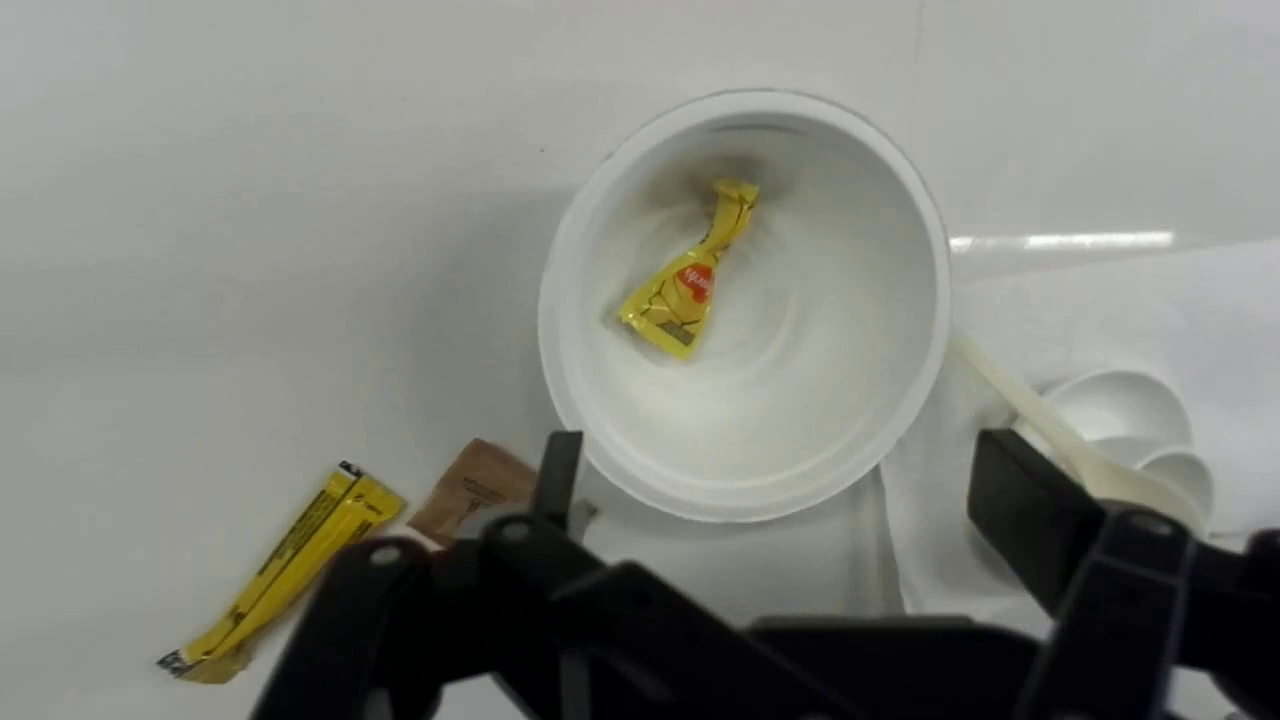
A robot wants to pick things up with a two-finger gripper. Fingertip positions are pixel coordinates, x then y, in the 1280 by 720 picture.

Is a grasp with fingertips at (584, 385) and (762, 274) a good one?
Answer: No

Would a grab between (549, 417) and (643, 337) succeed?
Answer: Yes

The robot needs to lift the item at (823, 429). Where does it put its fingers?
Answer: [[551, 183], [739, 310]]

